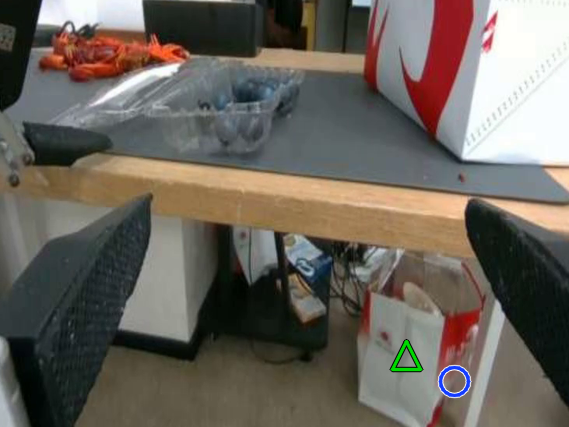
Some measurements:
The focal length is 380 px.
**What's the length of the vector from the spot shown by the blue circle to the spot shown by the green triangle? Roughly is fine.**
Approx. 161 millimetres

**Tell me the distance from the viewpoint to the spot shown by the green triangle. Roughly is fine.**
Approx. 1026 millimetres

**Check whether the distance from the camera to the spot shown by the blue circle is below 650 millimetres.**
No

